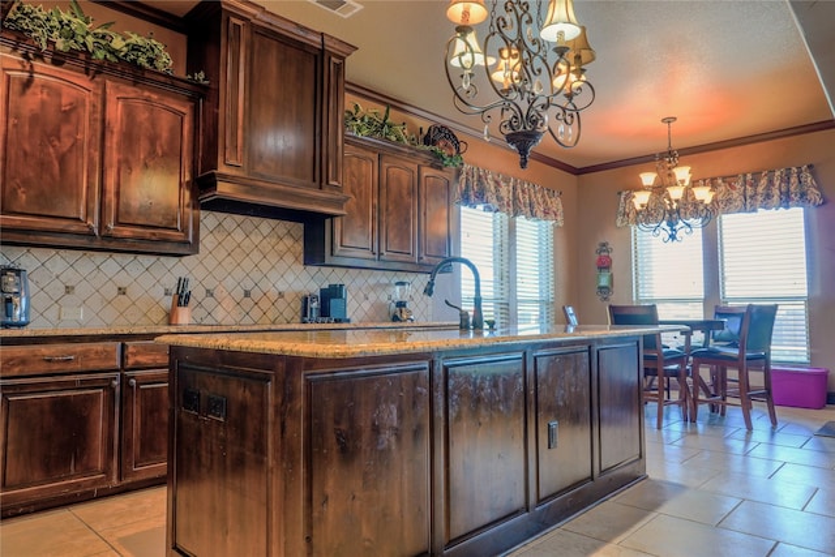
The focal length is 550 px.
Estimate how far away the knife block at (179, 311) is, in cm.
364.5
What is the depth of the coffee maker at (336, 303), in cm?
449.6
